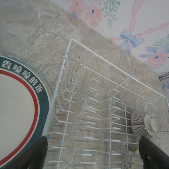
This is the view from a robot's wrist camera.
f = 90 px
Compute the distance between the fingertips and the purple-striped bowl @ (138,122). I need it in millimeters.
Answer: The purple-striped bowl @ (138,122) lies roughly 311 millimetres from the fingertips.
